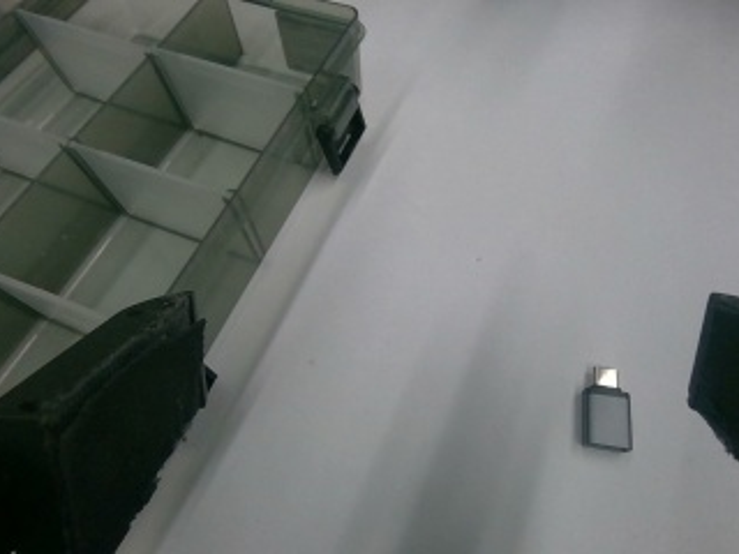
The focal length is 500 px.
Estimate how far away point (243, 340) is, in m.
0.180
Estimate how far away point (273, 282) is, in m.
0.190
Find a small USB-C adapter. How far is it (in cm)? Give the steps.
Location: (608, 421)
Edge pixels: (607, 368), (607, 448)
Size in pixels = 448 - 368 = 80 px
True size ≈ 2.8 cm
Depth = focal length × true size / size in pixels = 500 × 2.8 / 80 = 17.5 cm
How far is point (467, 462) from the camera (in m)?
0.162
